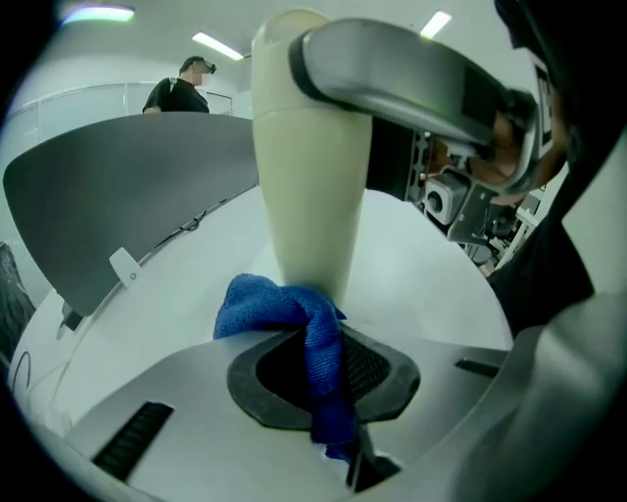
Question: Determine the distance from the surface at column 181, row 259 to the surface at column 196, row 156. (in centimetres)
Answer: ~25.2 cm

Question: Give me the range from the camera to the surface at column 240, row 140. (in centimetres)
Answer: ~39.1 cm

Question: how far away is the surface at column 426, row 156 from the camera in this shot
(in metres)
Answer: ~0.096 m

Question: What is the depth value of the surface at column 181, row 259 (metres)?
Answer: ~0.214 m

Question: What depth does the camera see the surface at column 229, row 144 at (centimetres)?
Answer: ~35.4 cm

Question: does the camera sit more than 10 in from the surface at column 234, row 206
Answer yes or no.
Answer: yes

